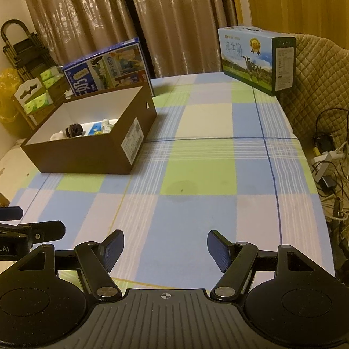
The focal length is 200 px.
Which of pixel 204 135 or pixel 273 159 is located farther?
pixel 204 135

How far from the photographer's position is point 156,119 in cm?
58.4

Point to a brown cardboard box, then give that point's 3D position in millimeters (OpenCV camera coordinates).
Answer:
[80, 157], at (-218, -42, 433)

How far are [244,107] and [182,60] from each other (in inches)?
48.94

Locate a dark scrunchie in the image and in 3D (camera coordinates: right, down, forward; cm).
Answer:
(73, 130), at (-32.5, -14.7, 58.6)

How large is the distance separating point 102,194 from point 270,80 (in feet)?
1.92

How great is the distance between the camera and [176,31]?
51.95 inches

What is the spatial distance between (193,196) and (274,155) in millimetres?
205

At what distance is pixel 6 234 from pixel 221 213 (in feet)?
1.01

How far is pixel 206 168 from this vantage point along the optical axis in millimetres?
414

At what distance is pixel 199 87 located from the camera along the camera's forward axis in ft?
2.26

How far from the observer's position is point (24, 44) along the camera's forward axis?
1.27 metres

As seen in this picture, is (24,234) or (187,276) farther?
(187,276)

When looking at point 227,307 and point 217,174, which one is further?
point 217,174

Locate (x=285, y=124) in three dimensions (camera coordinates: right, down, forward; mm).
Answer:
(293, -134, 463)

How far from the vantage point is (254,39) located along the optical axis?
19.15 inches

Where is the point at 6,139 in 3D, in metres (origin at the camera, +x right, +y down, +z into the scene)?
(-1.569, -0.359, 1.375)

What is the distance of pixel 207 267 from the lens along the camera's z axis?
271 millimetres

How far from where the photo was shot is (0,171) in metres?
1.20
